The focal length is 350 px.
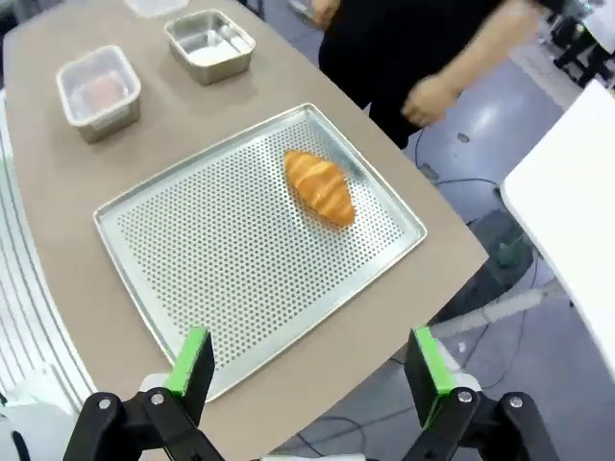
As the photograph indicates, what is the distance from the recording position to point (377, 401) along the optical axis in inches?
48.54

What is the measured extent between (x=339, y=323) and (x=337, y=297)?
0.035 metres

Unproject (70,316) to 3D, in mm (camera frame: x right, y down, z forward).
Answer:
(-320, 107, 383)

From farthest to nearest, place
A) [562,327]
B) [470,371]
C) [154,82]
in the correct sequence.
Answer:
[562,327], [470,371], [154,82]

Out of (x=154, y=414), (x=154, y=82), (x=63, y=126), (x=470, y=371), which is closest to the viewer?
(x=154, y=414)

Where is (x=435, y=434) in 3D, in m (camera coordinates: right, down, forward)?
(0.033, 0.051, 0.075)

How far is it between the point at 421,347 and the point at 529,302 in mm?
880

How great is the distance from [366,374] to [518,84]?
3.038 m

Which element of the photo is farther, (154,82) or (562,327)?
(562,327)

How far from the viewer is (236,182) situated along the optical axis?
1.653 feet

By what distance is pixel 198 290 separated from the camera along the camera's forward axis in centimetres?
43.2

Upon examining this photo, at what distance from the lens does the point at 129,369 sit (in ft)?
1.233

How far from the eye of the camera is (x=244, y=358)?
1.340 ft

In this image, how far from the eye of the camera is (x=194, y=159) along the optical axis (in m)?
0.501

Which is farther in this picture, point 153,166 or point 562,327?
point 562,327

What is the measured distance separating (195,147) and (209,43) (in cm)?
28.5

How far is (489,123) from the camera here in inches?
80.76

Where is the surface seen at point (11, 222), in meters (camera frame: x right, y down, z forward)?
(-0.625, -0.031, 0.536)

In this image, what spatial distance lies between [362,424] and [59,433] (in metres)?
1.095

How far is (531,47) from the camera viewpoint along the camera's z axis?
2889mm

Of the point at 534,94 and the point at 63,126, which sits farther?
the point at 534,94

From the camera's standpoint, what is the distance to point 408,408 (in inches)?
48.85

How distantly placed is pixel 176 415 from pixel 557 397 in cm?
206.3
